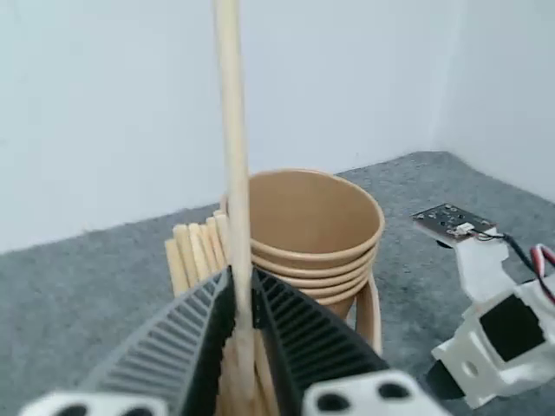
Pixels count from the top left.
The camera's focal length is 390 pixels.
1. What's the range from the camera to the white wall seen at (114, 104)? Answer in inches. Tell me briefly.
Its depth is about 17.2 inches.
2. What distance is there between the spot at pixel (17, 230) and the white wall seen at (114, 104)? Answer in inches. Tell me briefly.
approx 7.0 inches
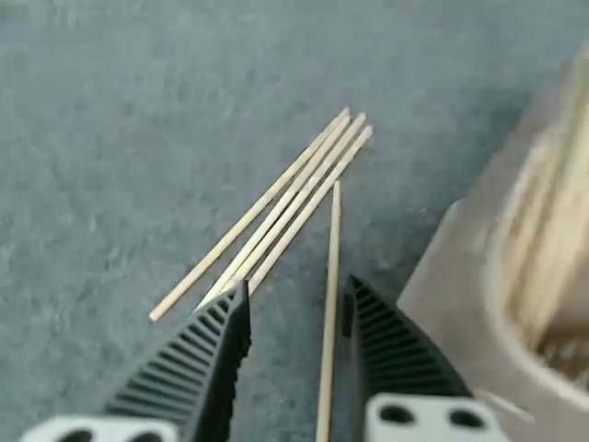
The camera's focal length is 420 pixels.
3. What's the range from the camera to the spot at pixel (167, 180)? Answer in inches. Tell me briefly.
Its depth is about 10.5 inches.
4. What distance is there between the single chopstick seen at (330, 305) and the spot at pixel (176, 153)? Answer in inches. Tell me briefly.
approx 5.5 inches
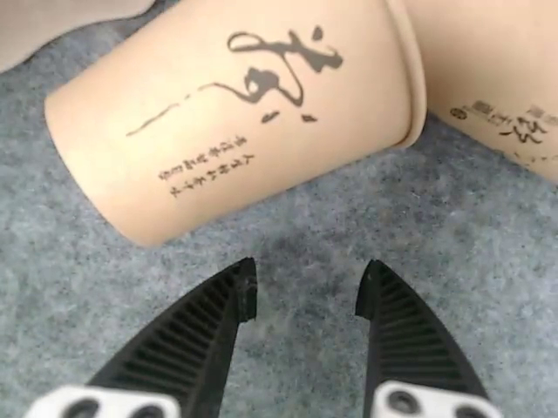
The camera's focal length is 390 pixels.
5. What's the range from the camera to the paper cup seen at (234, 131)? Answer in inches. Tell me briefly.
Its depth is about 3.7 inches.
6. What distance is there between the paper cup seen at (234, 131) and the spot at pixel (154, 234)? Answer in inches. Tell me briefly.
approx 1.5 inches
